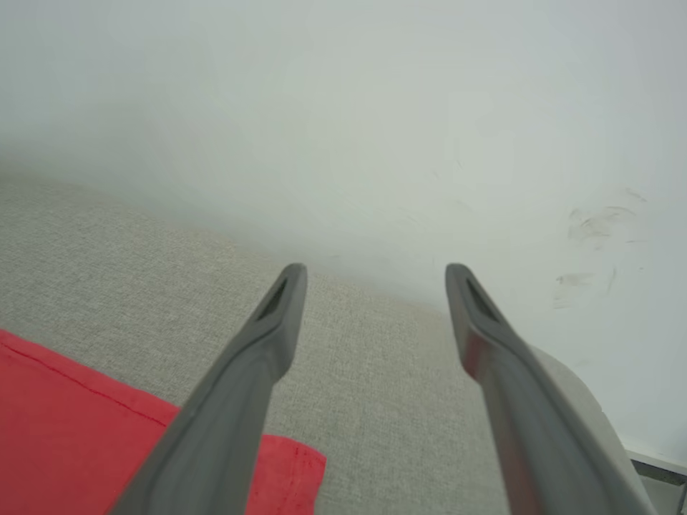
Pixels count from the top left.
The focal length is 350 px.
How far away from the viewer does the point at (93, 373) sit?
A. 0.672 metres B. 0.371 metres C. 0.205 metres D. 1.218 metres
C

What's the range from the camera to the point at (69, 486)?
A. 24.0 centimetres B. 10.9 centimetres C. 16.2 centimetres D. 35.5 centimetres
C

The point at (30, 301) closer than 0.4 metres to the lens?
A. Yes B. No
A

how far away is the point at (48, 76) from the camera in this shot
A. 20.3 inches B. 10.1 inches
A

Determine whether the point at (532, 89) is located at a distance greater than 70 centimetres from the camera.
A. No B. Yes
A

